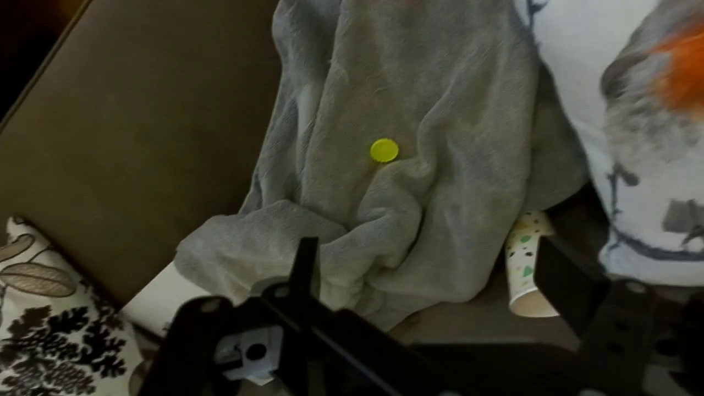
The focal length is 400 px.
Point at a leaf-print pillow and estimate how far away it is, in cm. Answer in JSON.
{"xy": [49, 324], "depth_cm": 57.1}
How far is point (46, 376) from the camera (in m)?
0.555
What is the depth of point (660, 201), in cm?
30.5
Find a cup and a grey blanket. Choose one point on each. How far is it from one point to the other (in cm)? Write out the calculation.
Cup: at (521, 258), depth ≈ 46.1 cm
Grey blanket: at (467, 164), depth ≈ 44.4 cm
Difference across the image ≈ 12.4 cm
Depth difference = 46.1 − 44.4 = 1.7 cm
Straight-line distance = √(difference across the image² + depth difference²) = √(12.4² + 1.7²) = 12.5 cm
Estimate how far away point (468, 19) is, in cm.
38.4
